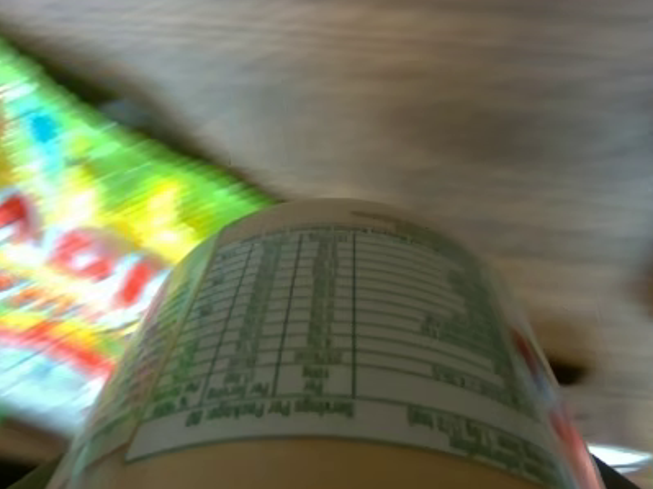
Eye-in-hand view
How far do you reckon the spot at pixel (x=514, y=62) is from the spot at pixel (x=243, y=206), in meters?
0.070
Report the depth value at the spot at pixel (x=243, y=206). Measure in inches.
5.3
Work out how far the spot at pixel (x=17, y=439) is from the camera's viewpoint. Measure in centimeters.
34.1
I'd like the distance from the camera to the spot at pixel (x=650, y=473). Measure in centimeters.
23.7
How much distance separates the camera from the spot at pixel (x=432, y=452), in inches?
2.0
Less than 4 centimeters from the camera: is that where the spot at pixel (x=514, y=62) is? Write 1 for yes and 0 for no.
0
